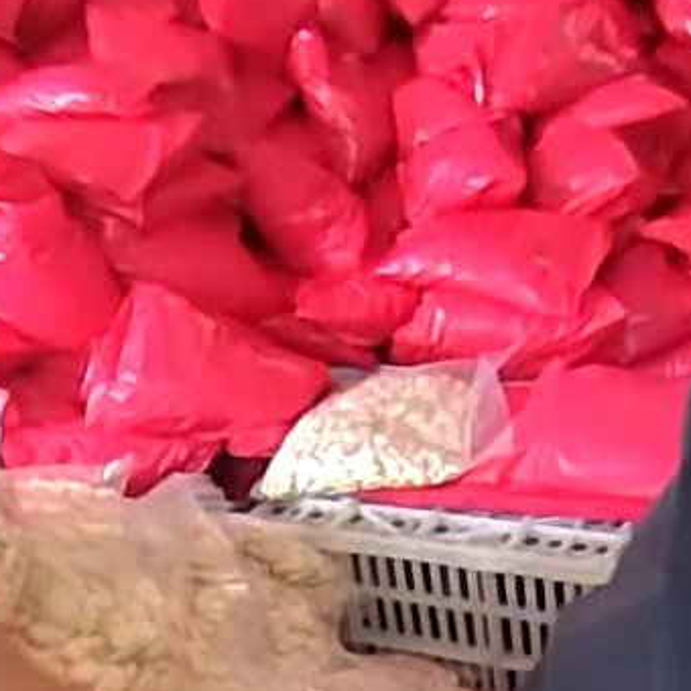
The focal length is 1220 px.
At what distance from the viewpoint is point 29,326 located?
124.3 cm

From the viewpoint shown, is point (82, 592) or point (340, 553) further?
point (340, 553)

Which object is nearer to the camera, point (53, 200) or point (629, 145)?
point (53, 200)

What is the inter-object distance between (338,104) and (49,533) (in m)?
1.009

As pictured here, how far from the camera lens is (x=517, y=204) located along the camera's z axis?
4.458ft

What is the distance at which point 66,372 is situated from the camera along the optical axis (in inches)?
50.66

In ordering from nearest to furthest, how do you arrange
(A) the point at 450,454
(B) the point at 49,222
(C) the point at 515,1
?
(A) the point at 450,454 → (B) the point at 49,222 → (C) the point at 515,1

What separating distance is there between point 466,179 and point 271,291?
249 millimetres

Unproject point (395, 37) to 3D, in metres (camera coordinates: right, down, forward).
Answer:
(0.068, -0.411, 1.667)

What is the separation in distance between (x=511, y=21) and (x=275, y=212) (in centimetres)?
40.3

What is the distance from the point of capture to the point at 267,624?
810 mm

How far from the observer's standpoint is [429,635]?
1.025 metres

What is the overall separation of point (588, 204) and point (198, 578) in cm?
80.5

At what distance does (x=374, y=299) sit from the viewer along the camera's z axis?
1388 mm

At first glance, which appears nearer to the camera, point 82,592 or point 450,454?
point 82,592

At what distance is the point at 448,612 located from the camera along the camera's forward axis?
101.3 centimetres

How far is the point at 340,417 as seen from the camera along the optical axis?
1142mm

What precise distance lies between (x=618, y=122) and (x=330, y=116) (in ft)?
1.171

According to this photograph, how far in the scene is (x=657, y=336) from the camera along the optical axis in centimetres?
134.0

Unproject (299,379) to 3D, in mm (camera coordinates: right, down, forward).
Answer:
(-45, 34, 1202)

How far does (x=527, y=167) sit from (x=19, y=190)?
53.3cm

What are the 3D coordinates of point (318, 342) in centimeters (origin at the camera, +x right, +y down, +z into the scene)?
(-3.1, -0.2, 138.8)

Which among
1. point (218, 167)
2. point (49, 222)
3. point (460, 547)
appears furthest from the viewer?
point (218, 167)
